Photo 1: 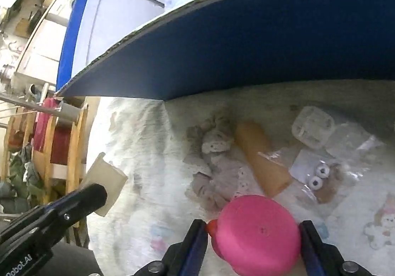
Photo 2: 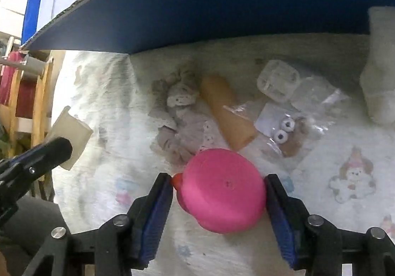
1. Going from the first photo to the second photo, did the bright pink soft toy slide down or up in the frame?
Up.
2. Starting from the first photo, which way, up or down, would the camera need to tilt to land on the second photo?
Down.
